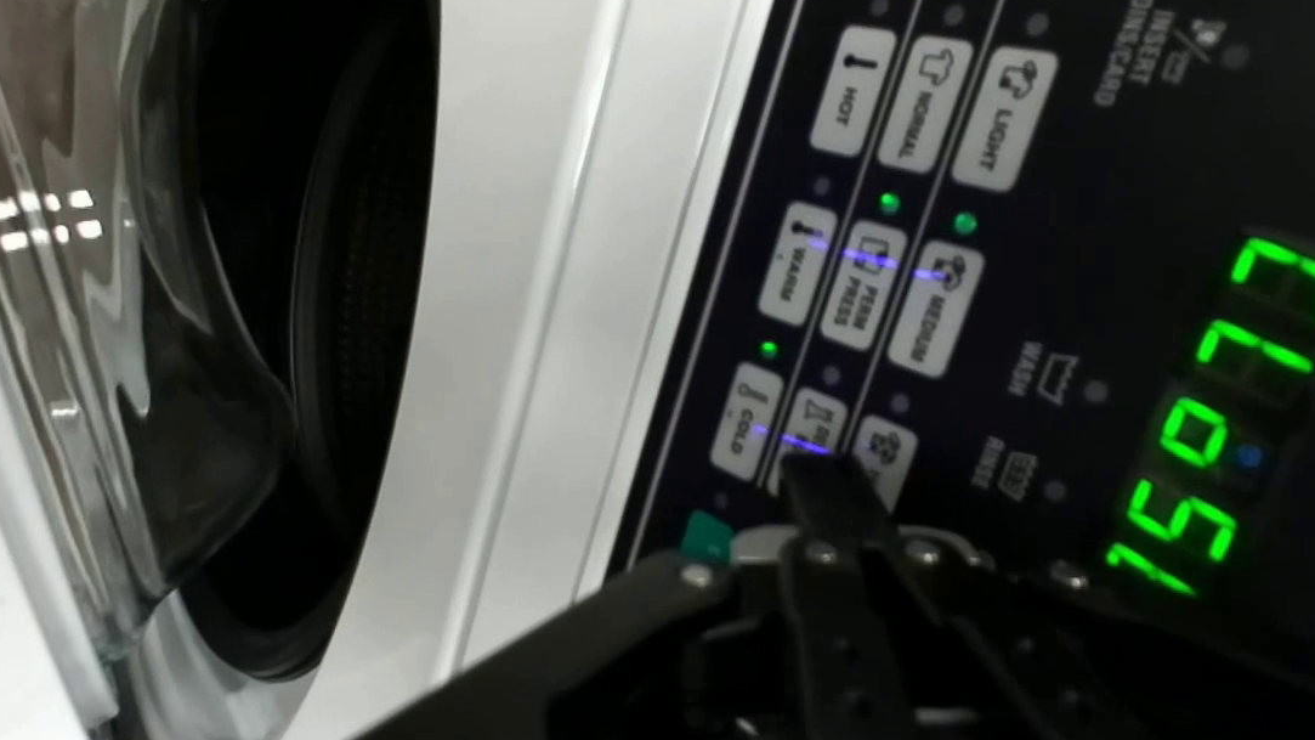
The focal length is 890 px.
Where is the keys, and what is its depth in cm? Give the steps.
Position in the image: (935, 310)
Edge pixels: (913, 371), (958, 246)
Size in the image = √((958 − 913)² + (371 − 246)²) = 133 px
Actual size ≈ 2.4 cm
Depth = focal length × actual size / size in the image = 890 × 2.4 / 133 = 16.1 cm
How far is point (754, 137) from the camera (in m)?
0.186
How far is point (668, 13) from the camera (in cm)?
20.2
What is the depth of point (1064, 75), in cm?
14.8
